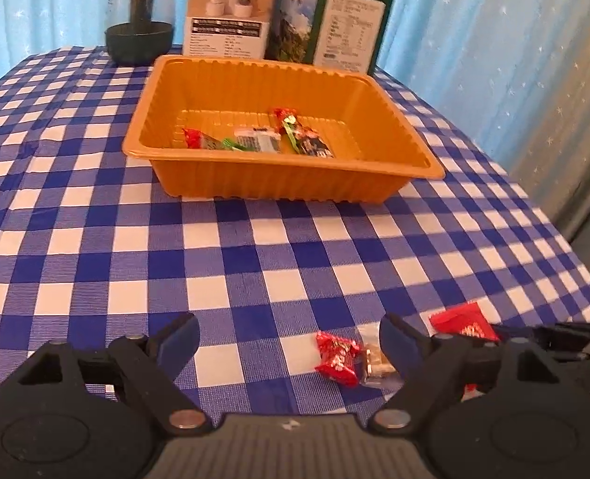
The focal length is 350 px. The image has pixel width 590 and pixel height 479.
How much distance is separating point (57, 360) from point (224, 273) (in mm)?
180

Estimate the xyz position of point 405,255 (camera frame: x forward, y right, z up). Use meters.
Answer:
(0.306, 0.099, -0.015)

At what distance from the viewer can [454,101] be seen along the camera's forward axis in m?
0.868

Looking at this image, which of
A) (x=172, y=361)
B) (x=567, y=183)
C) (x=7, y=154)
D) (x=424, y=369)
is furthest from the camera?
(x=567, y=183)

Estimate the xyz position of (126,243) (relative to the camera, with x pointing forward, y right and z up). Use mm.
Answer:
(252, -132, -3)

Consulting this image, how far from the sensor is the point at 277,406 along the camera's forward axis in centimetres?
19.2

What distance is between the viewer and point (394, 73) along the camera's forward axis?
33.53 inches

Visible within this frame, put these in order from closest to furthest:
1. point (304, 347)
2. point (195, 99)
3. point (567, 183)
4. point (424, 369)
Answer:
point (424, 369)
point (304, 347)
point (195, 99)
point (567, 183)

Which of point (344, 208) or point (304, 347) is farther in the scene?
point (344, 208)

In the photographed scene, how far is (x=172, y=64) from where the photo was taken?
0.359m

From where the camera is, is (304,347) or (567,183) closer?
(304,347)

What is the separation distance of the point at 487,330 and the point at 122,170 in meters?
0.350

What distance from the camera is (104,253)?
0.787 feet

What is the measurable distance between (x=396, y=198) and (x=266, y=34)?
13.95 inches

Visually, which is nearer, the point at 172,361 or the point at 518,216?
the point at 172,361

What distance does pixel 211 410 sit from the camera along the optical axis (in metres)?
0.182

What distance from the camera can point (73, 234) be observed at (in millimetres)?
244

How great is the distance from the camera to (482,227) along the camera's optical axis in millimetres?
364

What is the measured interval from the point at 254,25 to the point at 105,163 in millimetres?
341

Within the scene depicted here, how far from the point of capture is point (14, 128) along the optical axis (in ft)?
1.042

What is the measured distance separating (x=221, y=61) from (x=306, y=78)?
4.26 inches

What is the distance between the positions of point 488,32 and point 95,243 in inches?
38.57

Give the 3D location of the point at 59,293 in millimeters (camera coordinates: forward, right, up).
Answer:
(206, -166, -39)
